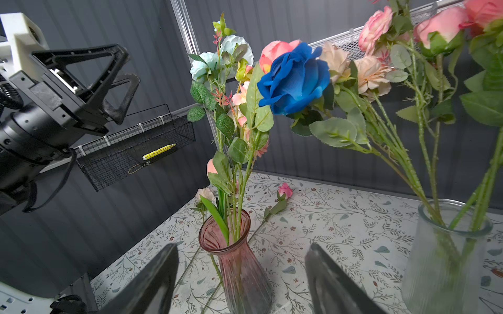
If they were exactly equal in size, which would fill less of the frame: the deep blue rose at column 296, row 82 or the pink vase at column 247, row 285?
The pink vase.
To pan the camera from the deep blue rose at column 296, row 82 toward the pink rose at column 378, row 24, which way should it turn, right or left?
Right.
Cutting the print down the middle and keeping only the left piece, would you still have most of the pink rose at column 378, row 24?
No.
